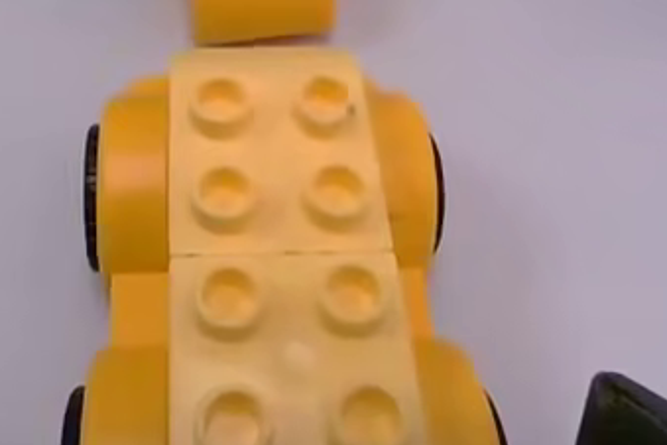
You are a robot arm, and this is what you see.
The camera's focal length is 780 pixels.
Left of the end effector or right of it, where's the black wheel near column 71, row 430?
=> Left for the black wheel near column 71, row 430.
